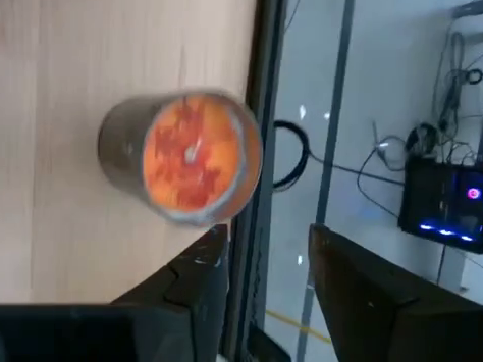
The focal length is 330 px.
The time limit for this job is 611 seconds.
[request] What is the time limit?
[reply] The time limit is 611 seconds.
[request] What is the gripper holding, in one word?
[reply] Nothing
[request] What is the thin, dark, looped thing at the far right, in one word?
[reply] Cable
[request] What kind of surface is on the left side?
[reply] It is a light, wood-like tabletop.
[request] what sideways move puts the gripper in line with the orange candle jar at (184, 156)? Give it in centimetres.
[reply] 3.9 centimetres to the left
